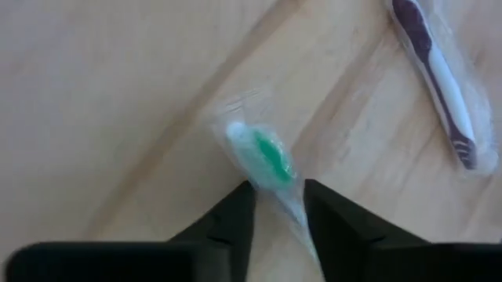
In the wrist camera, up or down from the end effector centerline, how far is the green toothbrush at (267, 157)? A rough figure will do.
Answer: Up: 2 centimetres.
